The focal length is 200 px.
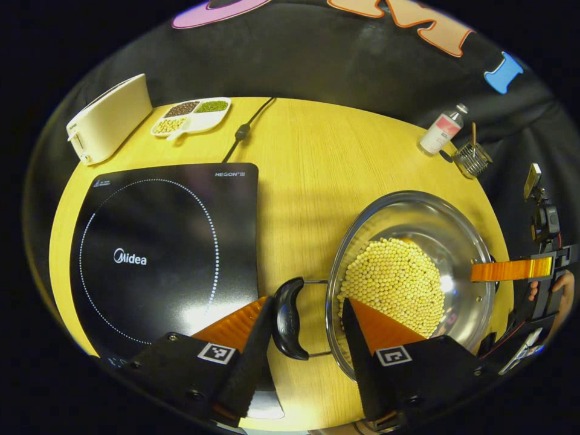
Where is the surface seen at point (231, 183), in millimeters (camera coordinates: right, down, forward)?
(-60, -39, 188)

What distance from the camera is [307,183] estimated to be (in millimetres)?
265

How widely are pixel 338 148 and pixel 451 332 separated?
14.59 inches

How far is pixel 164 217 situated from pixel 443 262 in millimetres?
329

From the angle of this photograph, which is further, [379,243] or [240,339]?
[379,243]

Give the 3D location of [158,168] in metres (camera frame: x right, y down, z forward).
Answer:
(-0.159, -0.066, 0.186)

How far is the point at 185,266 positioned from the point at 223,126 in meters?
0.293

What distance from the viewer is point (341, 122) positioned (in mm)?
348

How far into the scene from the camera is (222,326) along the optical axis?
0.304 feet

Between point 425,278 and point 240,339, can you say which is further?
point 425,278

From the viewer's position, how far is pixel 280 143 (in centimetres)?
29.9

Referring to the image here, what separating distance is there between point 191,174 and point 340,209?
0.191m

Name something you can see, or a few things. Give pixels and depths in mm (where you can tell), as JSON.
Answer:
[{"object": "toaster", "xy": [105, 118]}, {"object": "black induction cooktop", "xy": [159, 248], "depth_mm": 149}, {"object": "yellow table", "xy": [310, 151], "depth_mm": 297}, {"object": "beans", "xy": [398, 284], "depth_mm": 181}, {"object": "bottle", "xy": [440, 130], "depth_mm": 283}]

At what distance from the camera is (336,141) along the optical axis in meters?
0.317

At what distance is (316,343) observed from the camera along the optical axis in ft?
0.546

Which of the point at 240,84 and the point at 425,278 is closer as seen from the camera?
the point at 425,278

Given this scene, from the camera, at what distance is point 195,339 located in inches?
2.68

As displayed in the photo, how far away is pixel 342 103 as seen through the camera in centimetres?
38.2
